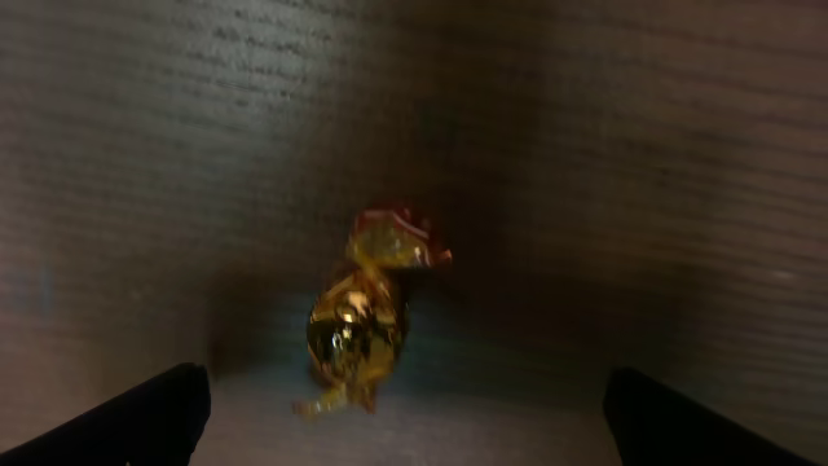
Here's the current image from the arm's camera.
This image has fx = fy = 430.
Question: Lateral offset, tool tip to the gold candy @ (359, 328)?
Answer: Maybe 0.010 metres to the left.

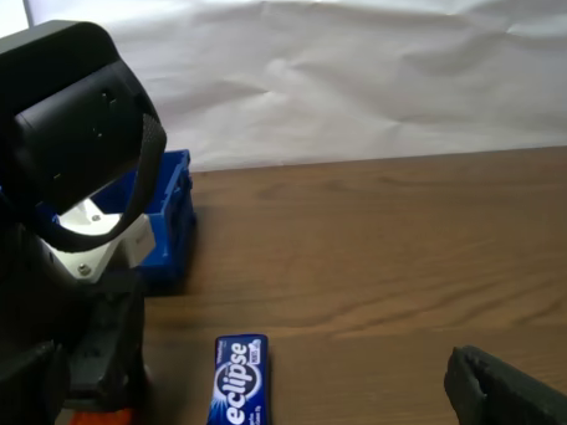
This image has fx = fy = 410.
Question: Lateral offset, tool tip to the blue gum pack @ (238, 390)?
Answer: Maybe 0.017 metres to the left.

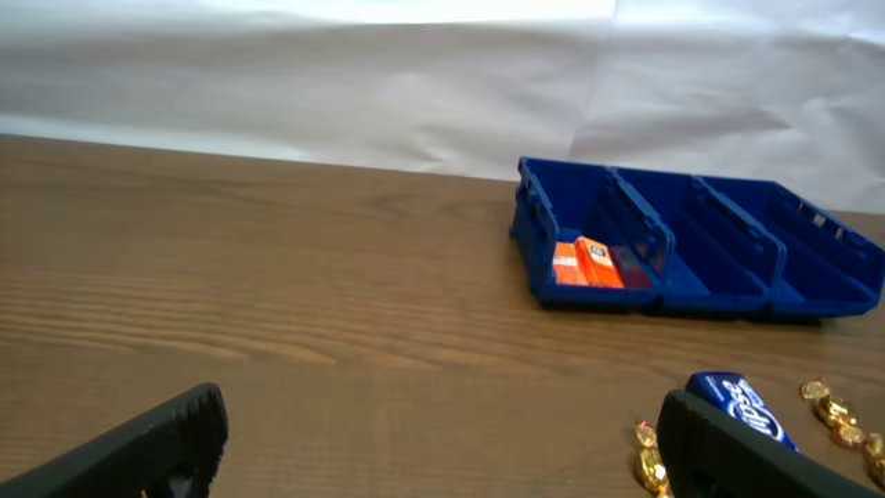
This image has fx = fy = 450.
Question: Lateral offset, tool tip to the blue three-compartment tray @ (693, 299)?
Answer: Maybe 0.209 metres to the right.

